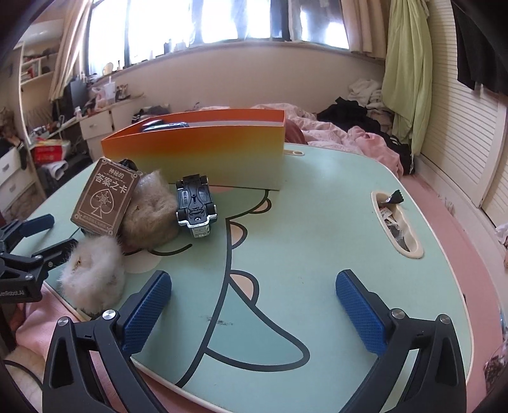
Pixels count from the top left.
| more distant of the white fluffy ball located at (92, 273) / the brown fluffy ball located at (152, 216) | the brown fluffy ball |
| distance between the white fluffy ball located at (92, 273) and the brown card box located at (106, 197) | 59 millimetres |
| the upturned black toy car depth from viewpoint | 148 millimetres |
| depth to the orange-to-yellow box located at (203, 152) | 188 millimetres |
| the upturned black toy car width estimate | 28 millimetres |
